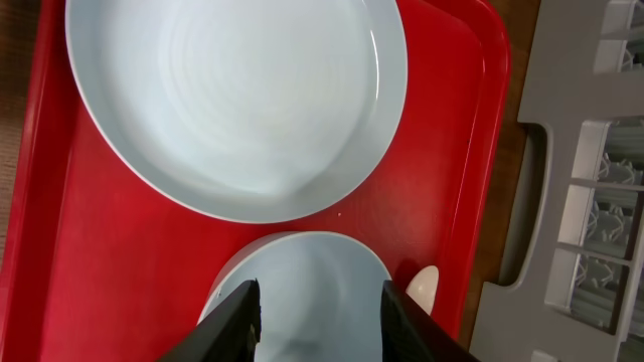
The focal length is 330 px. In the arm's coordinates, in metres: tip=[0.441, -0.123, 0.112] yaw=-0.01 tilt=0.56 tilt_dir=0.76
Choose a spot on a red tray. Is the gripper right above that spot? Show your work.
Red tray: at (115, 255)
Spot straight below the gripper: (249, 228)
Gap right in the picture: about -0.068 m
Gap up in the picture: about -0.014 m
Picture right, in the arm's axes = (cos(yaw), sin(yaw)) = (cos(-0.01), sin(-0.01)) = (1.000, -0.010)
Picture up, in the arm's axes = (-sin(yaw), cos(yaw)) = (0.010, 1.000)
Move = gap right * picture right + gap up * picture up = -0.068 * (1.000, -0.010) + (-0.014) * (0.010, 1.000) = (-0.068, -0.013) m
Target = tip + move = (0.441, -0.123) + (-0.068, -0.013) = (0.373, -0.136) m
Distance to move = sqrt((-0.068)^2 + (-0.013)^2) = 0.069 m
Lined up (within 0.02 m)? 0.069 >= 0.02, so no
